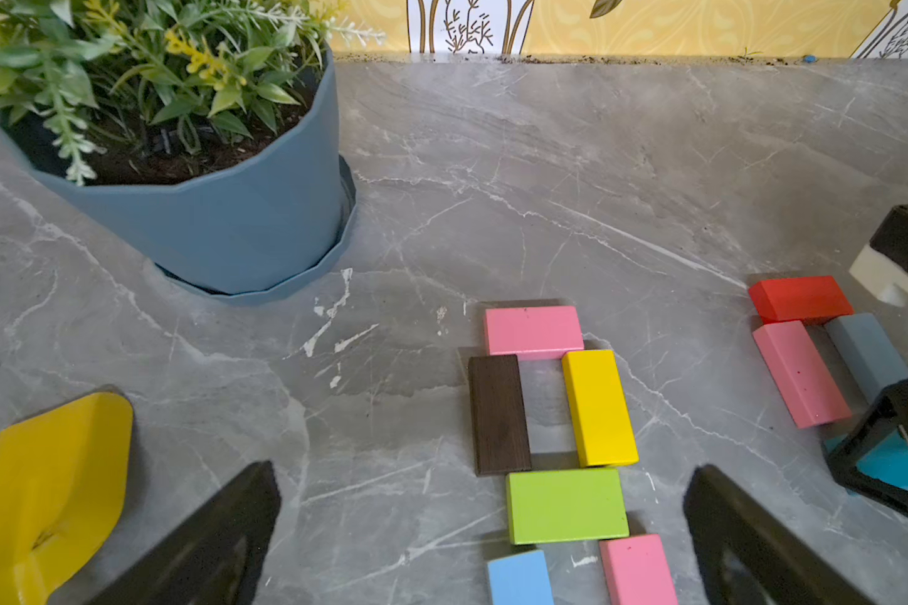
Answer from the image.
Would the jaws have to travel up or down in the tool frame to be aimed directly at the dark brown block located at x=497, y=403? down
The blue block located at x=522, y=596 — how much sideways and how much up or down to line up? right 0.9 in; down 5.4 in
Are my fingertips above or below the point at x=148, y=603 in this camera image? above
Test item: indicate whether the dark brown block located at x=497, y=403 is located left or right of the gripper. right
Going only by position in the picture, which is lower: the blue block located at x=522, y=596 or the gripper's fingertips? the blue block located at x=522, y=596
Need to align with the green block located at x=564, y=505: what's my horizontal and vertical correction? right 1.8 in; down 4.7 in
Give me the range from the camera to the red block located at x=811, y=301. around 11.6 in
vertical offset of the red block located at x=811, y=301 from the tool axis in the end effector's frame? down 3.0 in
